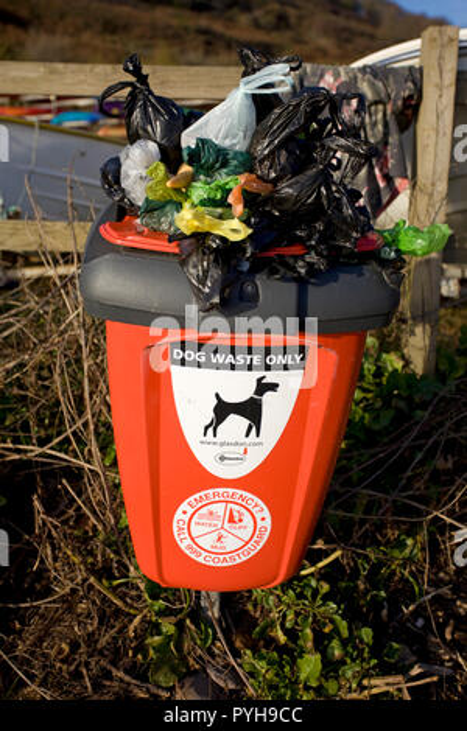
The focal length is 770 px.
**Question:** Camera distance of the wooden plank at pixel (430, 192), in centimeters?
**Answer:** approximately 199.8 cm

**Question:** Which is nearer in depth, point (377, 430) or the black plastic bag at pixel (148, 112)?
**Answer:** the black plastic bag at pixel (148, 112)

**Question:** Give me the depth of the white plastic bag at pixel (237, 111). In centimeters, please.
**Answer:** approximately 99.5 cm

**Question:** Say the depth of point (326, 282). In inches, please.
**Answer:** approximately 38.8 in

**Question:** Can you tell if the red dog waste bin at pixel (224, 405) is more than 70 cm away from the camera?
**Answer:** yes

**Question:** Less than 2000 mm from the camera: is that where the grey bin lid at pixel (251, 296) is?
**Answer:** yes

